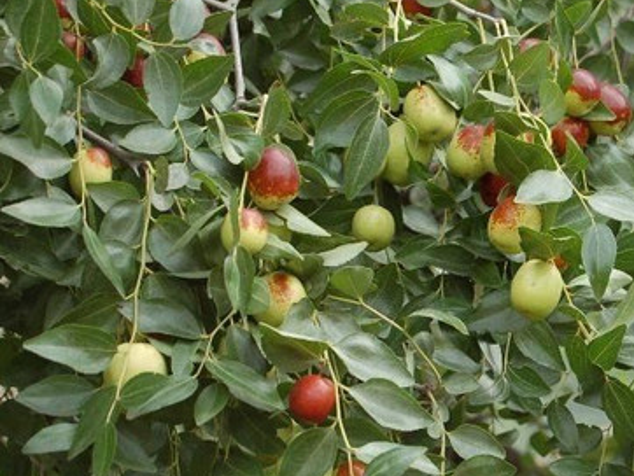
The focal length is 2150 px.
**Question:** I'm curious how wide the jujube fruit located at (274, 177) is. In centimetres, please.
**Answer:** 2.4 cm

